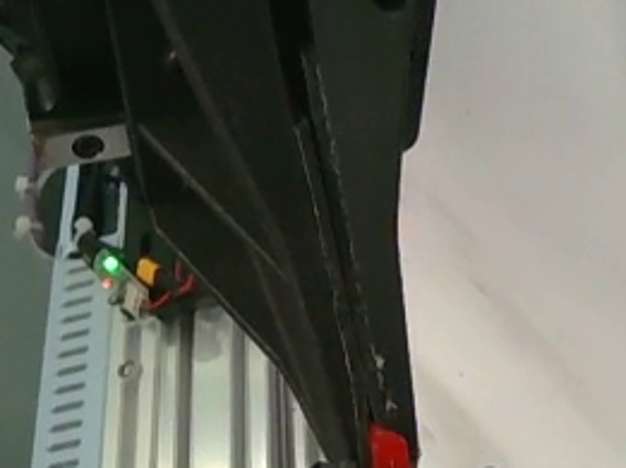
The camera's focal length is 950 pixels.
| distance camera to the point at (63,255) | 56.0 centimetres |
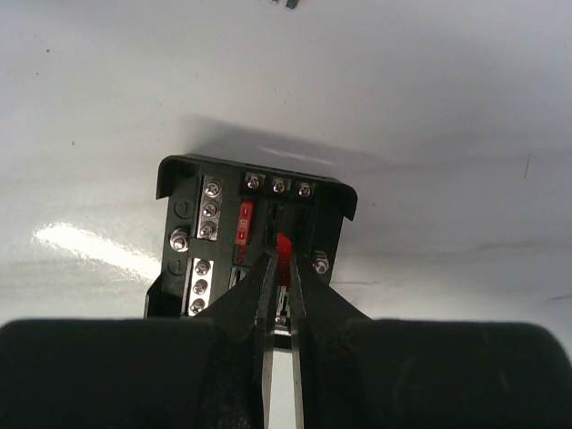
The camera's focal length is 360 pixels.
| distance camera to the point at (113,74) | 17.8 centimetres |
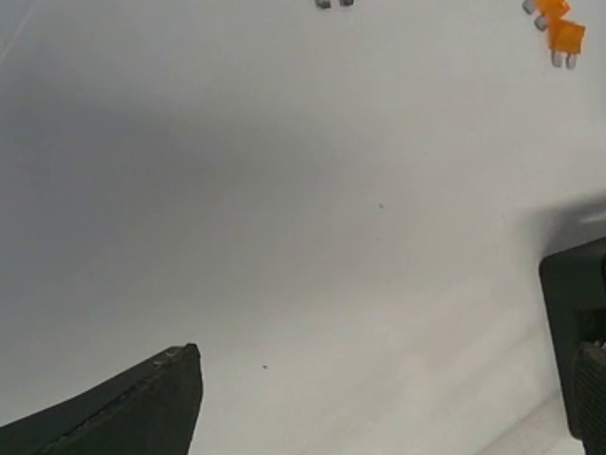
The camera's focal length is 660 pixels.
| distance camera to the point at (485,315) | 25.8 centimetres |
